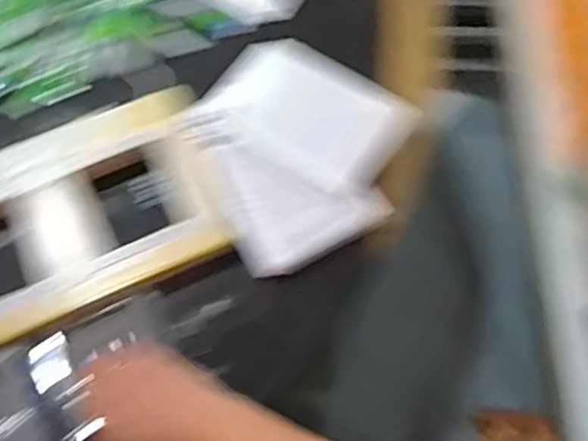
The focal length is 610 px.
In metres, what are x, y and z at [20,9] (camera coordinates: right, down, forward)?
(-0.280, -0.217, 0.625)

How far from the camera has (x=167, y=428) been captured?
45.9 centimetres

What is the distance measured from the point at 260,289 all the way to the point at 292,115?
0.18 meters

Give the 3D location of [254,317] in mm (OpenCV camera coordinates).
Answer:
(-37, 92, 574)

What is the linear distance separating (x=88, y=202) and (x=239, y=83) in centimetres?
19.4

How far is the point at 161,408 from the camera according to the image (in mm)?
464

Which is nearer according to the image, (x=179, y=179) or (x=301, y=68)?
(x=179, y=179)

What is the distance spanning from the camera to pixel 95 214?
601 mm

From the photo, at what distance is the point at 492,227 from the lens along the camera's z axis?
1427mm

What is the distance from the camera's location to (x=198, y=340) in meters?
0.56

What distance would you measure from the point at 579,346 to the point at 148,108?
1.568 feet

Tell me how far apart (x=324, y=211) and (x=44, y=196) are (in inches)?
10.83

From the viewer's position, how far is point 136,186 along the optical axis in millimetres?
607

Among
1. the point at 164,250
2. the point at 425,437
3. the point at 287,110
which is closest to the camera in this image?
the point at 164,250

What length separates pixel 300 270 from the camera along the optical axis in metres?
0.58

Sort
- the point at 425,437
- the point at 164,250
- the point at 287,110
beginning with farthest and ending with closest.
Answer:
the point at 425,437
the point at 287,110
the point at 164,250

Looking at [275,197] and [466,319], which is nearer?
[275,197]

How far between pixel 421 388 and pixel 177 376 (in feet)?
3.41

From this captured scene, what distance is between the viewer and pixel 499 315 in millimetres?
1343

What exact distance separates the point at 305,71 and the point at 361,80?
59 mm

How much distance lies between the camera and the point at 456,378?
1.36 meters

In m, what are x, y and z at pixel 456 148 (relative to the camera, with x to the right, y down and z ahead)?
(0.409, -0.182, 1.531)

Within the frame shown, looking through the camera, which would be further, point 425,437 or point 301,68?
point 425,437
